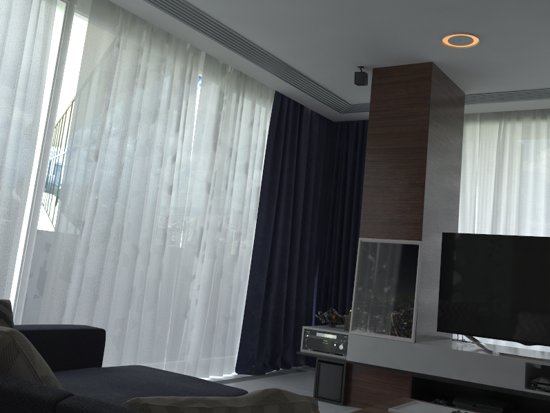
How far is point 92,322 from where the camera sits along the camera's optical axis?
4.05 metres

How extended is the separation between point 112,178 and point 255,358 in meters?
2.22

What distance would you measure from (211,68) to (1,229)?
212 cm

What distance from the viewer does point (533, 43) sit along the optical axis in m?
3.93

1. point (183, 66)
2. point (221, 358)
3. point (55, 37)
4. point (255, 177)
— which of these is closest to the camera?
point (55, 37)

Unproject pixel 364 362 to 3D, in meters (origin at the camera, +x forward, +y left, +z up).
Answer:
(4.38, -0.63, -1.10)

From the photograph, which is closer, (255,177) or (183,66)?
(183,66)

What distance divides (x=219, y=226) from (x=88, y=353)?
1.90 meters

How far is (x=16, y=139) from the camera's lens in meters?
3.65

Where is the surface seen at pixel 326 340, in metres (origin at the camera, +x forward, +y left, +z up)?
(4.64, -0.39, -1.01)

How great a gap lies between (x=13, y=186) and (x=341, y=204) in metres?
3.47

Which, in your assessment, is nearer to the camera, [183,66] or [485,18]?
[485,18]

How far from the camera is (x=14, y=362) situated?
1.45 meters

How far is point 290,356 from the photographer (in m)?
5.93

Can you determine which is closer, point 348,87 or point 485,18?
point 485,18

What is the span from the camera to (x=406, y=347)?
4.21 metres

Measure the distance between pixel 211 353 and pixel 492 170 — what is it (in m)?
3.02

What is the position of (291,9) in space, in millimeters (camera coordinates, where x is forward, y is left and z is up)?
(3843, -105, 1264)

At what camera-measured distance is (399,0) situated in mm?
3544

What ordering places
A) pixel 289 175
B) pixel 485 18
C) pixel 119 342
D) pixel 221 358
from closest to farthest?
pixel 485 18, pixel 119 342, pixel 221 358, pixel 289 175

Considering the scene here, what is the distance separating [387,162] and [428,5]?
4.36ft

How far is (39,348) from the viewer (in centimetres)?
310

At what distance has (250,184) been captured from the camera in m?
5.43
